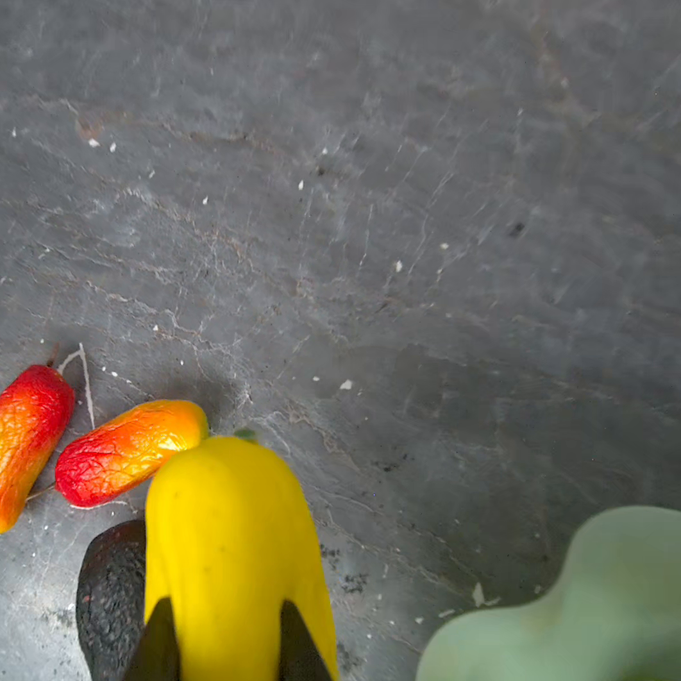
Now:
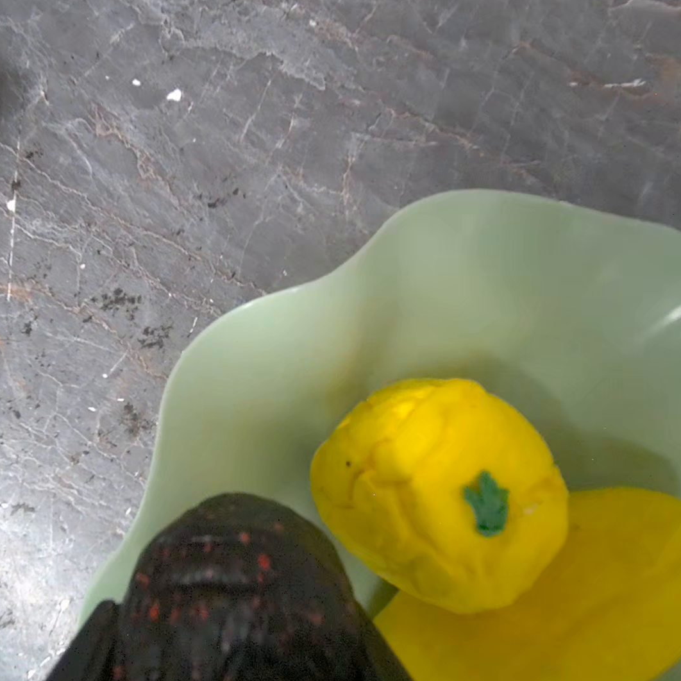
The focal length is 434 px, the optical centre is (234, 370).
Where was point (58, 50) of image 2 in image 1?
[257, 362]
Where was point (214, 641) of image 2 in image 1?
moved
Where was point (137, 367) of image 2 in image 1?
[343, 610]
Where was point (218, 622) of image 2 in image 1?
moved
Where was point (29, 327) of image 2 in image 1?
hidden
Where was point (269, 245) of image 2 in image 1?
[440, 499]
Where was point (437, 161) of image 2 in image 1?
[576, 413]
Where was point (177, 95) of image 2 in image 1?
[348, 384]
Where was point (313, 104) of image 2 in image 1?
[459, 378]
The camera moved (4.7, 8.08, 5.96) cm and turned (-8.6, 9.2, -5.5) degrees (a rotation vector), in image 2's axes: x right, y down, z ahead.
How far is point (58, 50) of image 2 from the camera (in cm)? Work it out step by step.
In image 1: (257, 362)
Lens distortion: small, but non-square pixels can throw off triangulation
Depth ≈ 17.5 cm
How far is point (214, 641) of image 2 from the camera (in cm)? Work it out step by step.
In image 1: it moved, so can't triangulate
Depth ≈ 6.6 cm
